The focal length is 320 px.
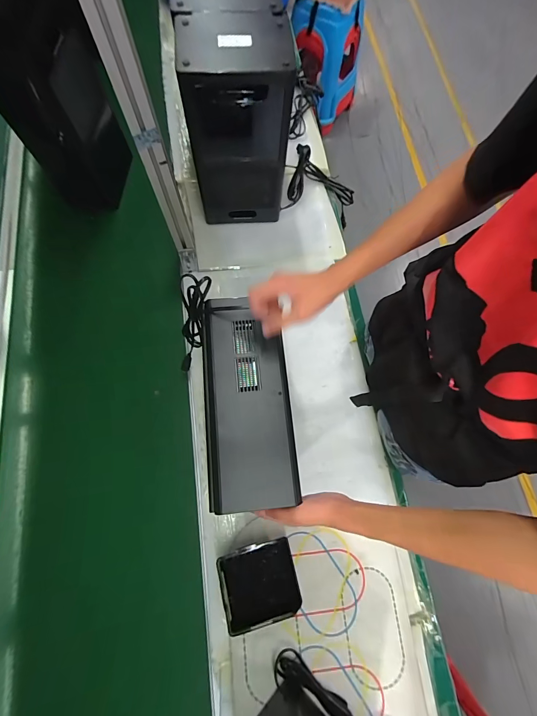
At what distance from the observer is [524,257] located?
0.836ft

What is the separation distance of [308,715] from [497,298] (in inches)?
27.62

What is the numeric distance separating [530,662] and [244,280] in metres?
2.018

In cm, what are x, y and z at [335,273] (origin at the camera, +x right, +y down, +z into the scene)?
(9.4, -11.8, 44.2)

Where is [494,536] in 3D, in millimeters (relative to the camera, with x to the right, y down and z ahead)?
(242, 192, 340)

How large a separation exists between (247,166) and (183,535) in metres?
1.134

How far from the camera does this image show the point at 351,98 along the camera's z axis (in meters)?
1.865

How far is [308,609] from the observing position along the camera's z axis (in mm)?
601

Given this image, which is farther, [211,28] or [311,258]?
[311,258]

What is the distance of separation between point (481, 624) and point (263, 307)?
1.940 m

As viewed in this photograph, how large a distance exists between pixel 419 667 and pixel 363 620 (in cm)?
13.6

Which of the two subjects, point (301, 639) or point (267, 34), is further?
point (301, 639)

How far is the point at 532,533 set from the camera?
318mm

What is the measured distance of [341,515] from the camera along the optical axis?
0.455 meters

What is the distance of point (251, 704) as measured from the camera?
21.78 inches

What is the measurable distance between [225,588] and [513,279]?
62.0 centimetres

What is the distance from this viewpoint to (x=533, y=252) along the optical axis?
248 millimetres

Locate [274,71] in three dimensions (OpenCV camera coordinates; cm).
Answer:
(1.0, -46.1, 50.9)

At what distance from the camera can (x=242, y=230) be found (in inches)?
33.06

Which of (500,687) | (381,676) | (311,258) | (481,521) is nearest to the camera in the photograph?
(481,521)

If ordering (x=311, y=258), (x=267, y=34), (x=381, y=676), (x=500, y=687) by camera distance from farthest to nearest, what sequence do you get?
(x=500, y=687) > (x=311, y=258) > (x=381, y=676) > (x=267, y=34)

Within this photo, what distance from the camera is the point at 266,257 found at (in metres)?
0.843
